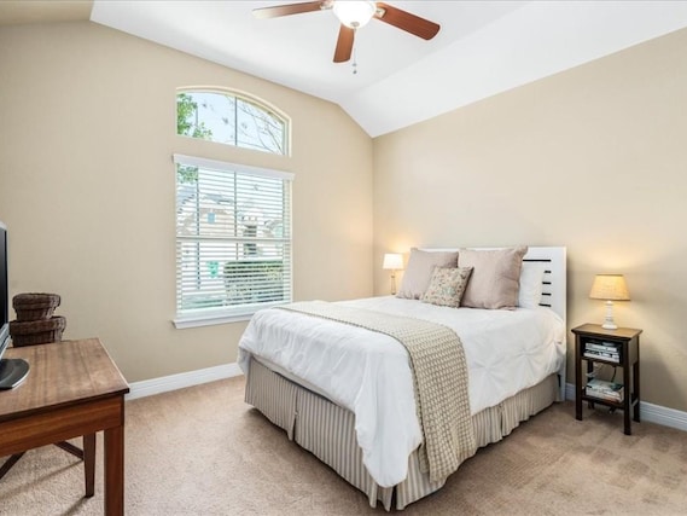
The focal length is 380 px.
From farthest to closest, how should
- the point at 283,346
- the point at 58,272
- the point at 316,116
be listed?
the point at 316,116 > the point at 58,272 > the point at 283,346

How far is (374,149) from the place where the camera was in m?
5.07

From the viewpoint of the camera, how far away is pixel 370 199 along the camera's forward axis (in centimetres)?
507

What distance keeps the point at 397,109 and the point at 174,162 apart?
98.0 inches

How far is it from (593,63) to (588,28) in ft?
1.01

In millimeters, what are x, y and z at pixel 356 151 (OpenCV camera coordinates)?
(182, -1376, 4923)

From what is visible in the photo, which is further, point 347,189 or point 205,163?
point 347,189

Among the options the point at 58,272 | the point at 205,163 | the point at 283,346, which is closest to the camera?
the point at 283,346

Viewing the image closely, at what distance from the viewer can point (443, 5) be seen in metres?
2.74

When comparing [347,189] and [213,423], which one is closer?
[213,423]

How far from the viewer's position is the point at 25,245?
2.88 m

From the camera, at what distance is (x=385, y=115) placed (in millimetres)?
4583

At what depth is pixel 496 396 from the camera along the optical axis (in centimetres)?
227

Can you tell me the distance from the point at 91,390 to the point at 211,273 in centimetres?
255

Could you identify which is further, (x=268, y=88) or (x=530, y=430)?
(x=268, y=88)

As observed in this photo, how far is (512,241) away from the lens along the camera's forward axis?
11.7 ft

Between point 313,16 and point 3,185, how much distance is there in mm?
2562

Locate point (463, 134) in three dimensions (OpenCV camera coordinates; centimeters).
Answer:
(127, -130, 397)

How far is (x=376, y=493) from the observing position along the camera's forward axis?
1.79m

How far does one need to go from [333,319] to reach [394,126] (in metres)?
3.10

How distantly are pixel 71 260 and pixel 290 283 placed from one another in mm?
1985

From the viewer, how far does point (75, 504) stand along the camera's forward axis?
1.94 m

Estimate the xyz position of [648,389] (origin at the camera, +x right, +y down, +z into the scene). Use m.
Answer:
(2.28, 0.98, 2.73)
